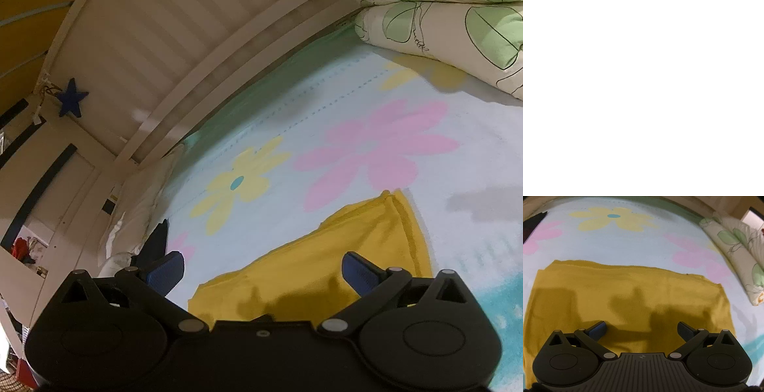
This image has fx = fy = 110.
Input: Need the closer of the flowered bed sheet near [619, 245] and the surface at [651, 244] to the camera.
Output: The flowered bed sheet near [619, 245].
Input: Need the closer of the surface at [660, 226] and the mustard-yellow garment near [628, 295] to the camera.
Output: The mustard-yellow garment near [628, 295].
Input: Need the closer of the surface at [604, 223] and the surface at [554, 238] to the camera.
Output: The surface at [554, 238].
Input: Need the closer of the surface at [628, 232] and the surface at [680, 229] to the camera.
Output: The surface at [628, 232].
Input: Depth of the surface at [710, 268] from the viewer?
Output: 29.9 centimeters.
